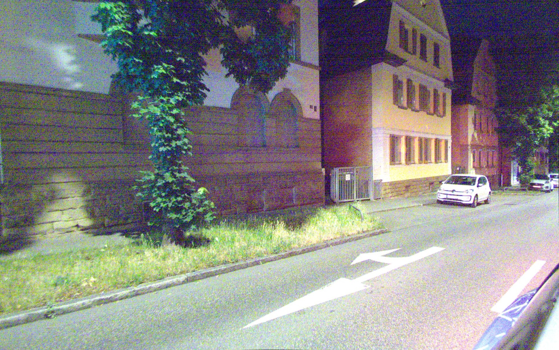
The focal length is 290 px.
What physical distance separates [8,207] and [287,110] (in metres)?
7.97

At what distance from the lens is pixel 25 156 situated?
5740mm

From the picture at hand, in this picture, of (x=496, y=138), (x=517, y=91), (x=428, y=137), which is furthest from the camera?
(x=496, y=138)

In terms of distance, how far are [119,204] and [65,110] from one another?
7.38 feet

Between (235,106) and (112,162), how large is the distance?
3.79 meters

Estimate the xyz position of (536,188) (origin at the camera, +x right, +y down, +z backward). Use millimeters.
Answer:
(22652, 1421, -25091)

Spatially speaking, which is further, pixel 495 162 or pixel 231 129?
pixel 495 162

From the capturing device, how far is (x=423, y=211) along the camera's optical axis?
35.8 ft

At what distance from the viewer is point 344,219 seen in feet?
25.7

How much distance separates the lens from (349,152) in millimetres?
16255

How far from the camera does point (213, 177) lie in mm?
8386

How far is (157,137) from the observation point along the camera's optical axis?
4.63 meters

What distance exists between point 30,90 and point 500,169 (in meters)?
36.0

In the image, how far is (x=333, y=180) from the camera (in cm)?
1271

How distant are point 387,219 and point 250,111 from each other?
5.51m

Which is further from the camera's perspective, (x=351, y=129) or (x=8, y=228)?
(x=351, y=129)

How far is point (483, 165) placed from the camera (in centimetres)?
2524

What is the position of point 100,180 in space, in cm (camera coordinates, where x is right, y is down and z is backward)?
(-401, 20, -660)

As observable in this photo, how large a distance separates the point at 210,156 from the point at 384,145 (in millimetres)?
9722

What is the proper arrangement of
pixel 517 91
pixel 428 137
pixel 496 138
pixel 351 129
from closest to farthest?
pixel 351 129, pixel 428 137, pixel 517 91, pixel 496 138

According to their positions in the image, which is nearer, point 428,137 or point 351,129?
point 351,129

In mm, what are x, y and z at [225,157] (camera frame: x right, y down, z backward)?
(-1518, -424, -8700)

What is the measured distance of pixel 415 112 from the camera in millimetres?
16733
